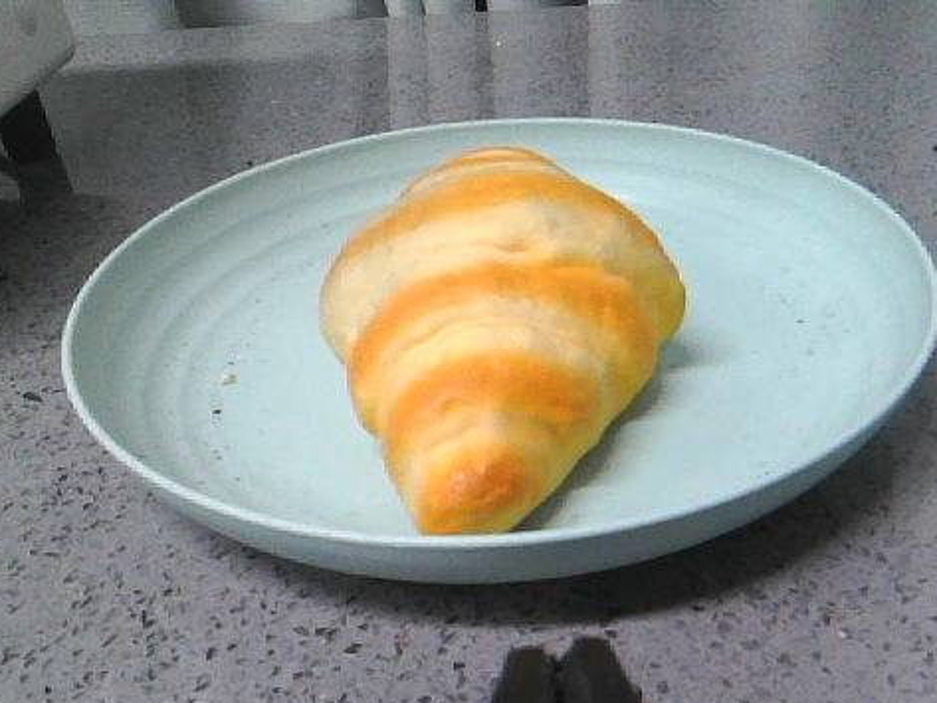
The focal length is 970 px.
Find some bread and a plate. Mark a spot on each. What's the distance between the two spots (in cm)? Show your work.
Bread: pixel (502, 307), depth ≈ 19.6 cm
Plate: pixel (203, 375), depth ≈ 24.5 cm
Offset across the image ≈ 7.9 cm
Depth offset = 24.5 - 19.6 = 4.9 cm
Straight-line distance = sqrt(offset across the image^2 + depth offset^2) = sqrt(7.9^2 + 4.9^2) = 9.3 cm
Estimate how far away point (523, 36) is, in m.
0.493
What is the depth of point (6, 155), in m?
0.385
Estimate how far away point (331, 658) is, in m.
0.177
